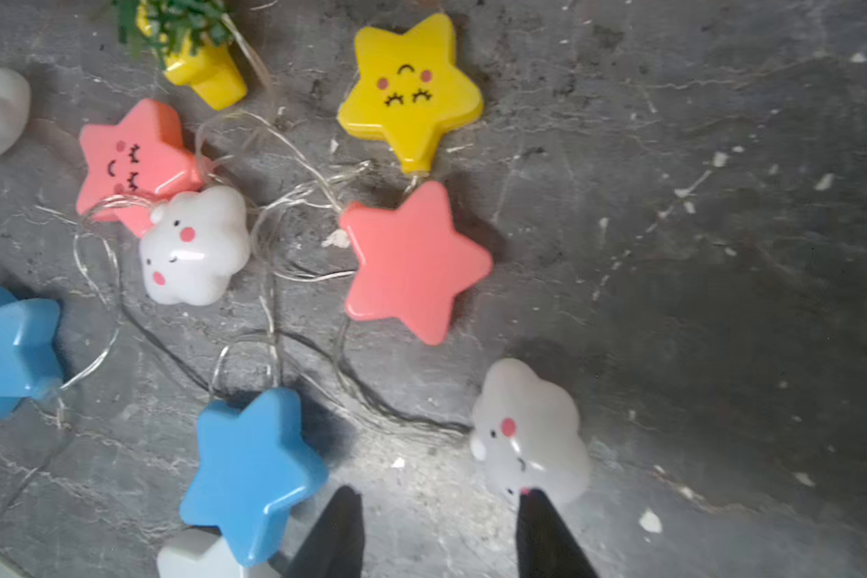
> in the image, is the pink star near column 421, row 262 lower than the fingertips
no
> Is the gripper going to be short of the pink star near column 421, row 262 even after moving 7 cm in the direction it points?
yes
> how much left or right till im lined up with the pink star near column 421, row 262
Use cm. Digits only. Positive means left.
1.1
